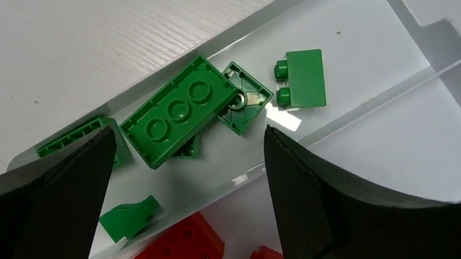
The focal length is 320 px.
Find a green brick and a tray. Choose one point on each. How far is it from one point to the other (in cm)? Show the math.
Green brick: at (199, 92), depth ≈ 18.2 cm
Tray: at (382, 58), depth ≈ 19.9 cm
Difference in the image plane ≈ 11.8 cm
Depth difference = 19.9 - 18.2 = 1.7 cm
Straight-line distance = √(difference in the image plane² + depth difference²) = √(11.8² + 1.7²) = 11.9 cm
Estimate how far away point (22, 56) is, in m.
0.233
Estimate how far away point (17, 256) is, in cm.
7.2
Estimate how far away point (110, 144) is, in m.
0.143
